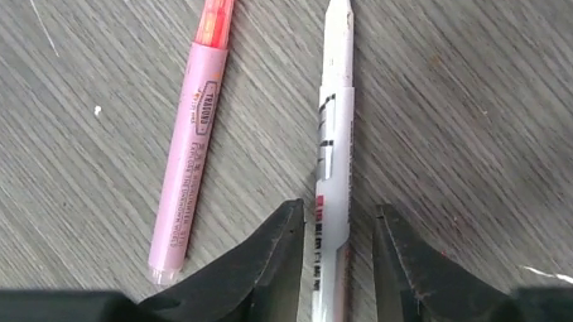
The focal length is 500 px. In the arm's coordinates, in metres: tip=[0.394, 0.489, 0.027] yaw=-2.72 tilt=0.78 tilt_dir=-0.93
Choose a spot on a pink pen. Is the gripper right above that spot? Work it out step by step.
Pink pen: at (194, 129)
Where the gripper would land: (336, 212)
Error right in the picture ≈ -0.044 m
Error up in the picture ≈ 0.025 m
Picture right, in the arm's axes = (cos(yaw), sin(yaw)) = (cos(-2.72), sin(-2.72)) = (-0.912, -0.409)
Picture up, in the arm's axes = (-sin(yaw), cos(yaw)) = (0.409, -0.912)
Move = error right × picture right + error up × picture up = -0.044 × (-0.912, -0.409) + 0.025 × (0.409, -0.912) = (0.050, -0.005) m
Target = tip + move = (0.394, 0.489) + (0.050, -0.005) = (0.444, 0.484) m
Distance to move = √(0.050² + (-0.005)²) = 0.050 m
Lined up (within 0.02 m)? 0.050 ≥ 0.02, so no
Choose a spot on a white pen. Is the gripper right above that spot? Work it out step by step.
White pen: at (333, 116)
Where the gripper would land: (336, 212)
Error right in the picture ≈ 0.000 m
Error up in the picture ≈ 0.029 m
Picture right, in the arm's axes = (cos(yaw), sin(yaw)) = (cos(-2.72), sin(-2.72)) = (-0.912, -0.409)
Picture up, in the arm's axes = (-sin(yaw), cos(yaw)) = (0.409, -0.912)
Move = error right × picture right + error up × picture up = 0.000 × (-0.912, -0.409) + 0.029 × (0.409, -0.912) = (0.012, -0.026) m
Target = tip + move = (0.394, 0.489) + (0.012, -0.026) = (0.406, 0.463) m
Distance to move = √(0.012² + (-0.026)²) = 0.029 m
Lined up (within 0.02 m)? 0.029 ≥ 0.02, so no
